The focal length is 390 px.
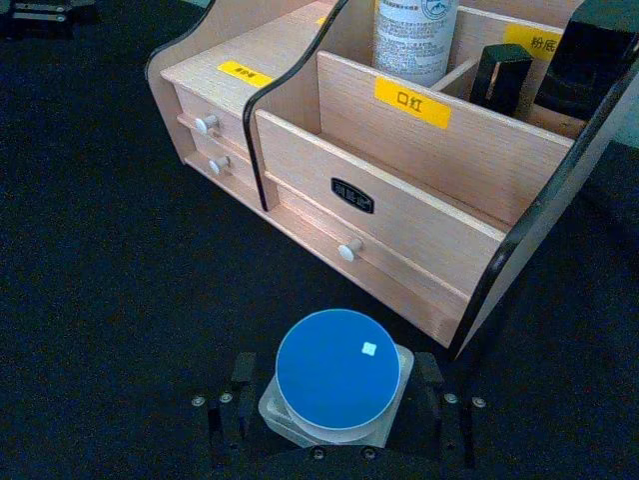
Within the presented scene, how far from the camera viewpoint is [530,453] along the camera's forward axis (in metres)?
0.191

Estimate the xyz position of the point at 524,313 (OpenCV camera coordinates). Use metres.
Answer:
(0.126, 0.045, 0.237)

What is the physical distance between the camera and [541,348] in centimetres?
22.3

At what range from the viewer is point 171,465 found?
0.658 feet

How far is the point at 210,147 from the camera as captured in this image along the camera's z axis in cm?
32.2

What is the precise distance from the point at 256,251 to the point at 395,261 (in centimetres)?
10.5

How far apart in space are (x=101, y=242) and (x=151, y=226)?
0.038m

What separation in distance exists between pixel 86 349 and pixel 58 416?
0.040 m

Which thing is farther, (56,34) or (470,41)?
(56,34)

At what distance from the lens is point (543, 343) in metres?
0.224

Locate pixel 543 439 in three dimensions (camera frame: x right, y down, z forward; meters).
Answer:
(0.113, 0.100, 0.195)

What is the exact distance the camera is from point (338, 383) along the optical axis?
15.7 centimetres

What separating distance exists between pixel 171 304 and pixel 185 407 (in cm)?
7.0

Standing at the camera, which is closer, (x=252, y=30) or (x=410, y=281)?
(x=410, y=281)

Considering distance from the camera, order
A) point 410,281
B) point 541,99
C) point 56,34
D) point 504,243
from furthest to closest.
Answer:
point 56,34
point 410,281
point 541,99
point 504,243

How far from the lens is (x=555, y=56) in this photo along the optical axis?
0.573 feet

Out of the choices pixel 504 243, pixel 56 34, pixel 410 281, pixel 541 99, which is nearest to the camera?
pixel 504 243

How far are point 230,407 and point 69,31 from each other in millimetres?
332

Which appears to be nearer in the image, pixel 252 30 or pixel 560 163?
pixel 560 163

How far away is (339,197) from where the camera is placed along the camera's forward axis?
8.90 inches

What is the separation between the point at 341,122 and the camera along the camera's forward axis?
27.3 centimetres

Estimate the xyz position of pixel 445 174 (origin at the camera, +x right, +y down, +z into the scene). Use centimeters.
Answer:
(7.7, -3.9, 23.6)

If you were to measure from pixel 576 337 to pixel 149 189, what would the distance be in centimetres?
32.9
